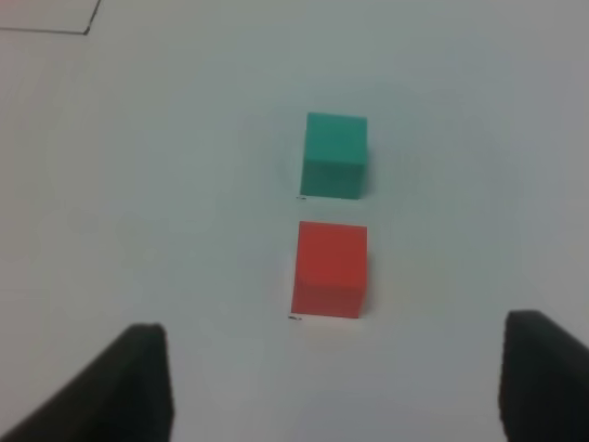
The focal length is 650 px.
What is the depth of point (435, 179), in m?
0.463
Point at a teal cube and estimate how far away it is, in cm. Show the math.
Location: (334, 171)
Edge pixels: (331, 198), (339, 116)
Apparent span = √((339 − 331)² + (198 − 116)²) = 82 px
Actual span ≈ 5.5 cm
Depth = focal length × actual span / apparent span = 650 × 5.5 / 82 = 43.6 cm
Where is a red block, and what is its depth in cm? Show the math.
Location: (331, 249)
Edge pixels: (327, 315), (335, 224)
Apparent span = √((335 − 327)² + (315 − 224)²) = 91 px
Actual span ≈ 5.3 cm
Depth = focal length × actual span / apparent span = 650 × 5.3 / 91 = 37.9 cm
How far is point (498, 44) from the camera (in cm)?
56.2
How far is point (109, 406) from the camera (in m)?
0.102
